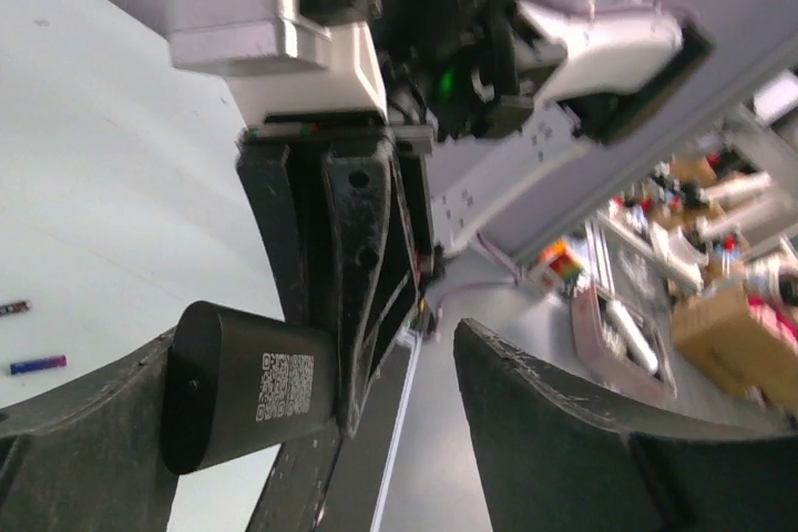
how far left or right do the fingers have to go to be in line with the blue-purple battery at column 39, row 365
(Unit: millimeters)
left: 260 millimeters
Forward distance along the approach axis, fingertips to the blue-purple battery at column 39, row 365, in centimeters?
12.2 centimeters
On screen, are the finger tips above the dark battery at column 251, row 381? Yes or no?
yes
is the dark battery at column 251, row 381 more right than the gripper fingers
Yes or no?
no
